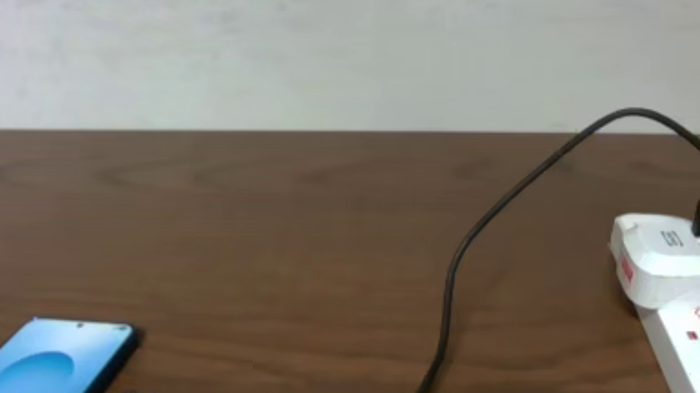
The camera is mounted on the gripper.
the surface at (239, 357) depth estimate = 0.350 metres
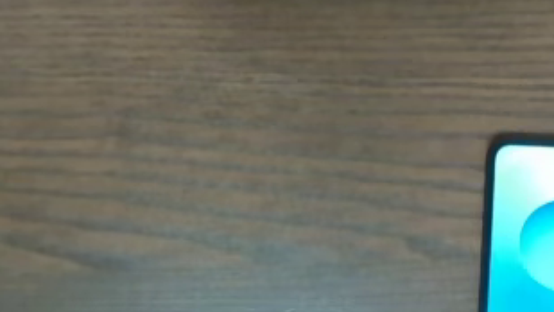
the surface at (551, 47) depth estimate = 0.310 metres
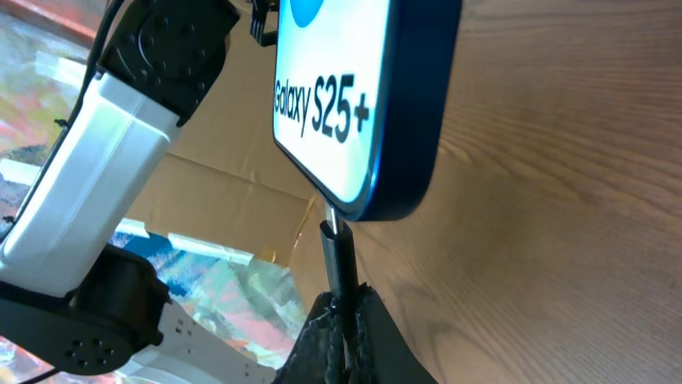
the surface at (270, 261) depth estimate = 1.057 metres
